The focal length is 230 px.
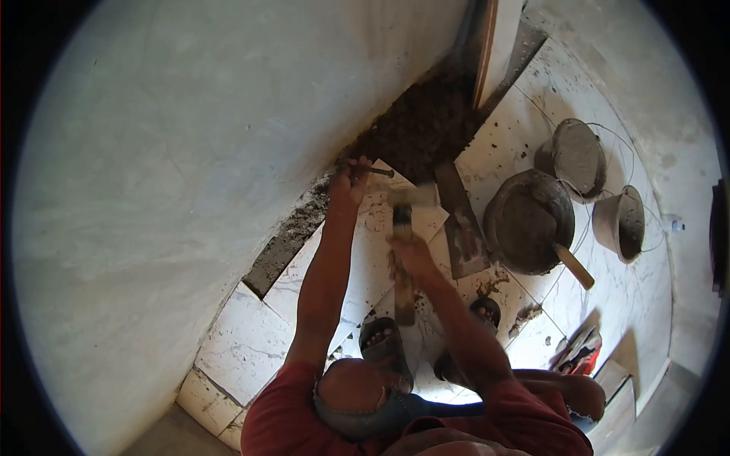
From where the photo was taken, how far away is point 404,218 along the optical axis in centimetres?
45.6

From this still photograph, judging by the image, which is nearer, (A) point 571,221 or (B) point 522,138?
(A) point 571,221

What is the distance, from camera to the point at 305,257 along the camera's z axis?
581 mm

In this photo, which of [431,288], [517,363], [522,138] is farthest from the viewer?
[517,363]

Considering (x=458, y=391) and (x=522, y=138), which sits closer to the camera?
(x=522, y=138)

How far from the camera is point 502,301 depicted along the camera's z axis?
22.76 inches

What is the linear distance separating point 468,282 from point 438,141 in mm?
375

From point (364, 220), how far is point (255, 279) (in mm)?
361

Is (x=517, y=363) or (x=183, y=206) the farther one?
(x=517, y=363)

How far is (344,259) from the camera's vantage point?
1.421 ft

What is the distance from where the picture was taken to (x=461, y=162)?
55.7 centimetres

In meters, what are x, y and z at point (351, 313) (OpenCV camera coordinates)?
(-0.053, 0.197, 0.583)

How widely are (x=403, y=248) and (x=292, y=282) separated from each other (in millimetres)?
333

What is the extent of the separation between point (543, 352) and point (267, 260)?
96.2 cm

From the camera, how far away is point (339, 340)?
23.10 inches

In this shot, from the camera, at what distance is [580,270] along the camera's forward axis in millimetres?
355

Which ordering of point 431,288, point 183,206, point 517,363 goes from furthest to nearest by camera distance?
1. point 517,363
2. point 431,288
3. point 183,206

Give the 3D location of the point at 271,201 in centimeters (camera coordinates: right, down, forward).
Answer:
(-17.8, -6.5, 38.7)

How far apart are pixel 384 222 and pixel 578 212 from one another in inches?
26.19

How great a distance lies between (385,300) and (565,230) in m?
0.50

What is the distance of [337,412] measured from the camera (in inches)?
8.15

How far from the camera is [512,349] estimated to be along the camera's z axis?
1.938 ft

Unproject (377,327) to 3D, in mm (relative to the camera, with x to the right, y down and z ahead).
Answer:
(16, 235, 582)
